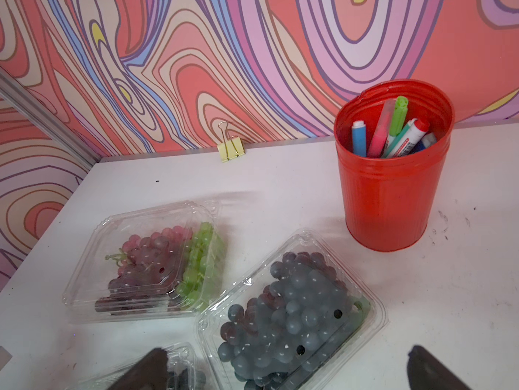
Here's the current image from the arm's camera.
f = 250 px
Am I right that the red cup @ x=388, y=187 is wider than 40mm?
Yes

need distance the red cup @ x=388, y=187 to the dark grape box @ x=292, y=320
roughly 15.2cm

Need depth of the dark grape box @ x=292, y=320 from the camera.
Approximately 24.7cm.

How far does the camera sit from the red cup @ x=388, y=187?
23.5cm from the camera.

